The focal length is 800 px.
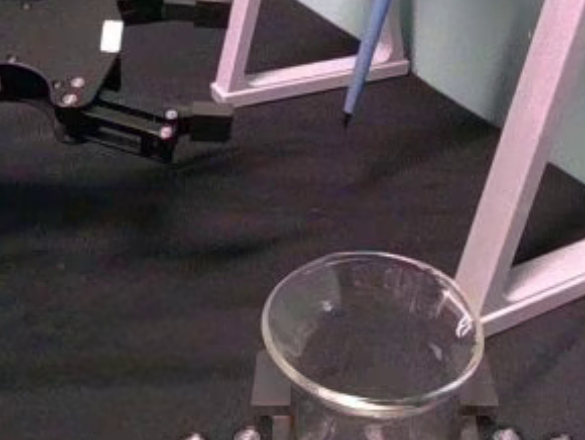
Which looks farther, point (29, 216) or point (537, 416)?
point (29, 216)

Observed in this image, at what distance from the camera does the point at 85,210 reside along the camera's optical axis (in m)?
0.462

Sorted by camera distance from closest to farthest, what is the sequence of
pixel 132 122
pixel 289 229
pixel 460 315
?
pixel 460 315 < pixel 132 122 < pixel 289 229

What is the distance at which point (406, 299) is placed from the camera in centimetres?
16.2

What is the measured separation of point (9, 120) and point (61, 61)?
22.9 centimetres

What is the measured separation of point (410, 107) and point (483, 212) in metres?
0.241

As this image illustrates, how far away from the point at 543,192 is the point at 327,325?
0.361 meters

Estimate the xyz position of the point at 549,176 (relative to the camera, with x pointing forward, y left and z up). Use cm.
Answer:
(50.7, -16.7, 2.8)

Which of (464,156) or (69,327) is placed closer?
(69,327)

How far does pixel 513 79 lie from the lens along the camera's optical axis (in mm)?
541

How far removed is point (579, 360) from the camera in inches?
14.43

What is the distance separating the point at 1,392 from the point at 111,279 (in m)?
0.082

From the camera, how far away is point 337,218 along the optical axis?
46.0 cm

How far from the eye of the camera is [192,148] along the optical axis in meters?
0.526

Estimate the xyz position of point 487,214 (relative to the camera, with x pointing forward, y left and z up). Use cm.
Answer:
(35.8, -8.8, 0.3)

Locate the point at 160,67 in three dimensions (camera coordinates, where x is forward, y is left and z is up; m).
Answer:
(0.638, 0.106, 0.124)

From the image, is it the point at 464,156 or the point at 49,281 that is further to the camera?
the point at 464,156

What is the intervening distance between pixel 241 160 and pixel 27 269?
0.509 feet

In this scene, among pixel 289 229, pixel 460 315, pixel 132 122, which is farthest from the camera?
pixel 289 229

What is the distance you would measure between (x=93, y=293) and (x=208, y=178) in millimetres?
121

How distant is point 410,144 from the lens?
1.762 feet

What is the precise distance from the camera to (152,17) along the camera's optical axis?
15.46 inches

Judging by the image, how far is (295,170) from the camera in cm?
50.4
